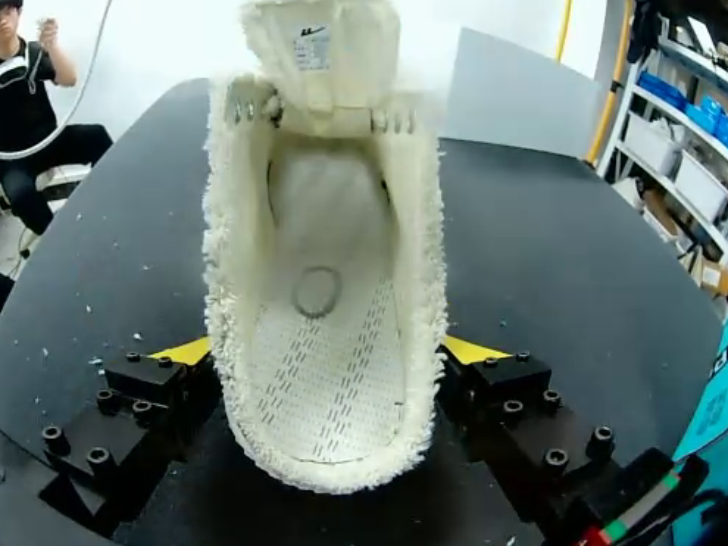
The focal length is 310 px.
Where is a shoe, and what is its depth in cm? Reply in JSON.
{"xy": [324, 249], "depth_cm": 16.8}
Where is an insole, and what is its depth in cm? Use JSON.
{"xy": [324, 358], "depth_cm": 11.7}
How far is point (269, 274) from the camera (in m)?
0.152
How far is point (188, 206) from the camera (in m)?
0.204
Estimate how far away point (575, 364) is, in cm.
12.1
